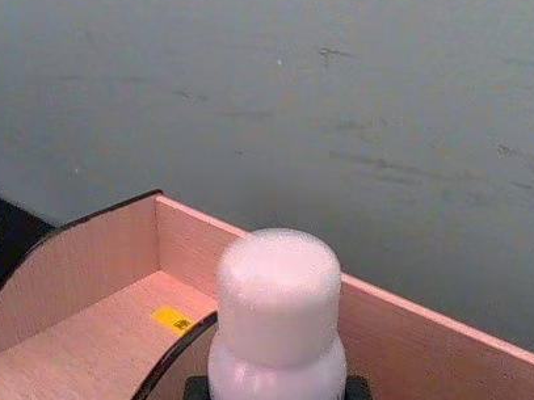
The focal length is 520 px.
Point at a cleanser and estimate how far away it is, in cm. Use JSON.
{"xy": [278, 365], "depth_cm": 13.5}
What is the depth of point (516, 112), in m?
0.25
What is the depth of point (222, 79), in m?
0.35
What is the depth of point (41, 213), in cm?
59.1
